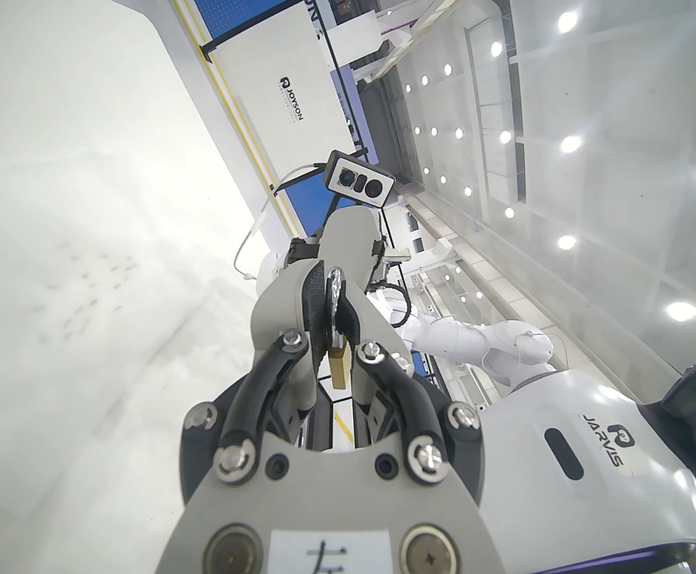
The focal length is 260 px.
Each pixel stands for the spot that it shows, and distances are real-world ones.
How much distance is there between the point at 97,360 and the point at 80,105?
27.4cm

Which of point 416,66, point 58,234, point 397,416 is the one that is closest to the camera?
point 397,416

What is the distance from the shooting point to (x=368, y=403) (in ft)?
0.297

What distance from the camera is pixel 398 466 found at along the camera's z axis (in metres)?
0.060

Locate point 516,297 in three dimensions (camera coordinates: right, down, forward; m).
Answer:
(3.809, 0.208, 5.442)

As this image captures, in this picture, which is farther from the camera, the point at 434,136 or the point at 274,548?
the point at 434,136

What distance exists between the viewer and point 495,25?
12.777 ft

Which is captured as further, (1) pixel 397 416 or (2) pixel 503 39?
(2) pixel 503 39

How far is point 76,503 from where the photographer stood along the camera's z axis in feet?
0.543

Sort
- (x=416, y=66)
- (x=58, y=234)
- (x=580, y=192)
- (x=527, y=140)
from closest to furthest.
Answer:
(x=58, y=234) < (x=580, y=192) < (x=527, y=140) < (x=416, y=66)

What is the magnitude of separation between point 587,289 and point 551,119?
9.331 ft

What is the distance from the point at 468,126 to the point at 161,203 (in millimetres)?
6812

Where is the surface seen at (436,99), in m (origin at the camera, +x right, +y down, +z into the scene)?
(2.350, -4.493, 6.009)

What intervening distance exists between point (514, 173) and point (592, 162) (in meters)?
1.535

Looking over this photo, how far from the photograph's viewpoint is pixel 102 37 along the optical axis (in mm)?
299

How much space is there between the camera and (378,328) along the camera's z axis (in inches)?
4.10

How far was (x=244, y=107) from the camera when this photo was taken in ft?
8.179

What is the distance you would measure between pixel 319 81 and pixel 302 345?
9.834 ft

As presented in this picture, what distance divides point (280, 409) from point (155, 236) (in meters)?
0.337

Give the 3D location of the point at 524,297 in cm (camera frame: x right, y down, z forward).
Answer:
(396.0, 20.7, 539.5)

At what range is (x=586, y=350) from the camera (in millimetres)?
4421

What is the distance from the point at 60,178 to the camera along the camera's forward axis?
220 millimetres
